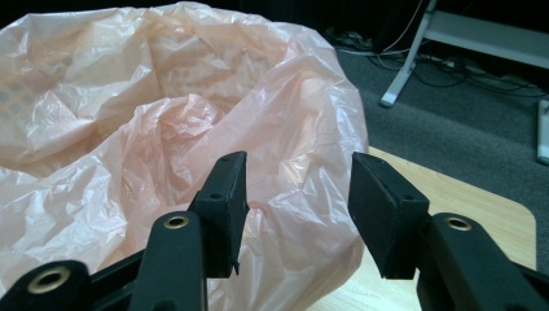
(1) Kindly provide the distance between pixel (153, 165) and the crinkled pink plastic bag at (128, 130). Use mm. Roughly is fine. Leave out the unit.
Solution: 44
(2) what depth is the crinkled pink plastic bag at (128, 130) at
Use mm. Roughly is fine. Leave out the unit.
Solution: 217
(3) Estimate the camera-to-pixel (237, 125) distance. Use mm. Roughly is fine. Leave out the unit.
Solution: 227
